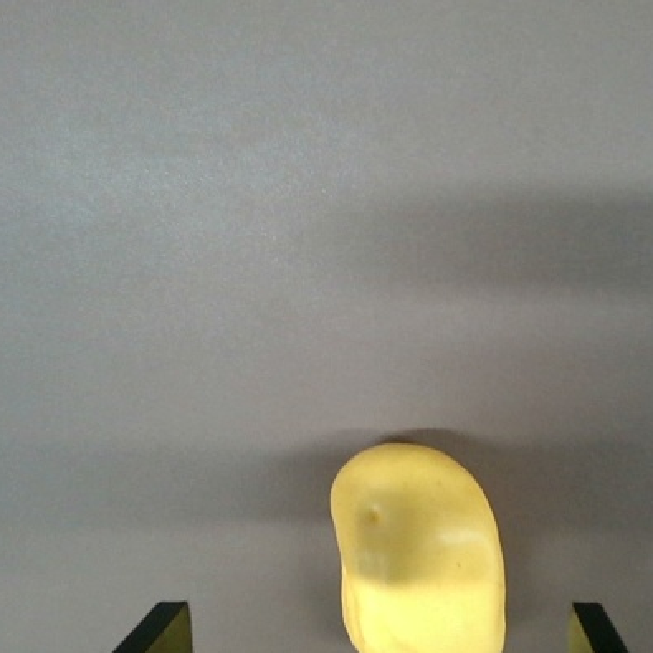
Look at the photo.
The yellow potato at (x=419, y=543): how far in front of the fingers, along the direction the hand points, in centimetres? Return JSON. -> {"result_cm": 2.5}
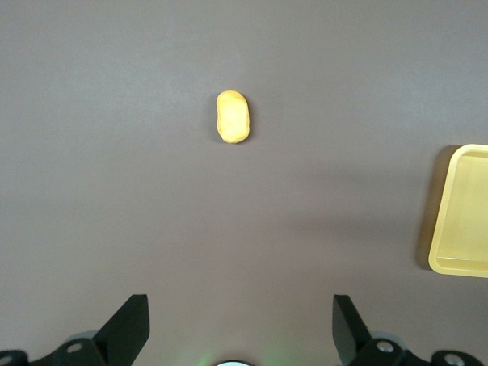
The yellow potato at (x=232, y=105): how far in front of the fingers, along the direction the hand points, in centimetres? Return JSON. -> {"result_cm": 39.5}
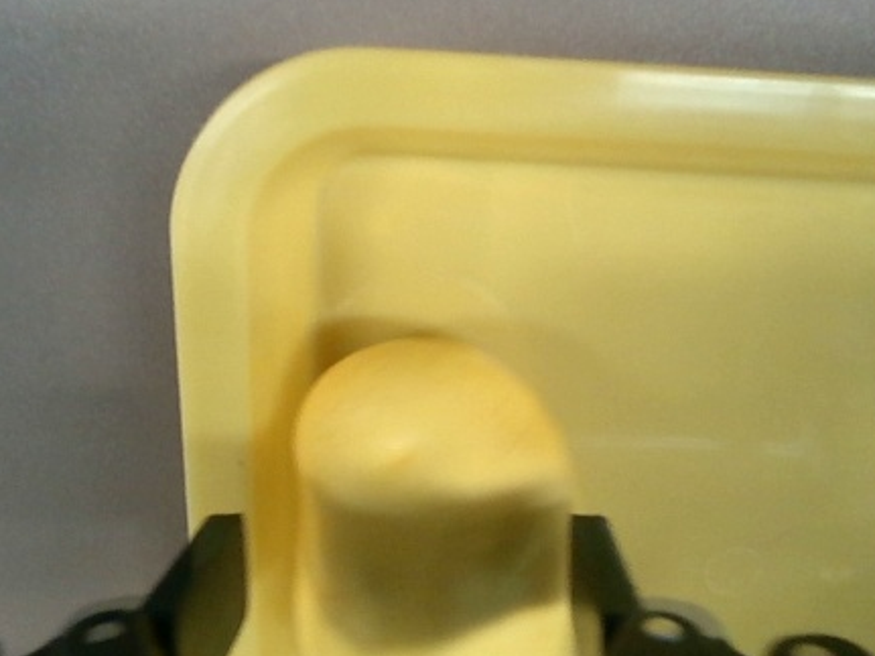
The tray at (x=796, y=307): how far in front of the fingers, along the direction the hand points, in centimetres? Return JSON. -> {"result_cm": 2.4}
